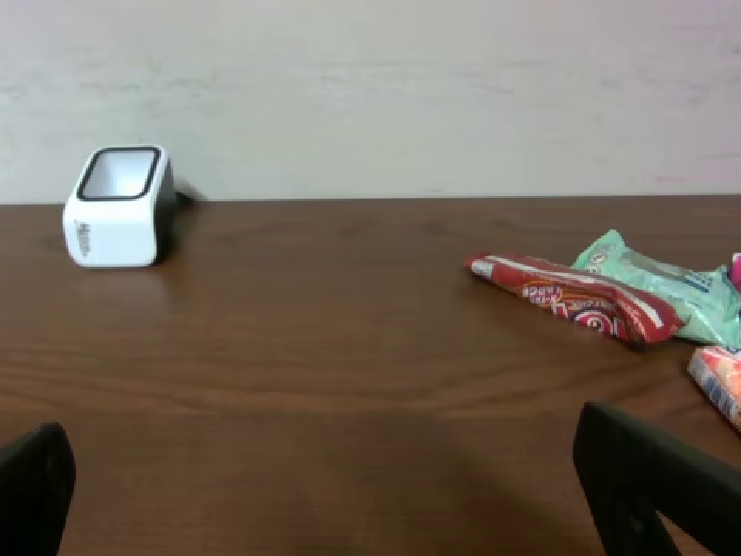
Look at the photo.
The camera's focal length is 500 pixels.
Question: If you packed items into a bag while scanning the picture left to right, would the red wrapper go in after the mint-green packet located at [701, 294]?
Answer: no

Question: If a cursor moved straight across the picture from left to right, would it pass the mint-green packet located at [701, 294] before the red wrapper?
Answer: no

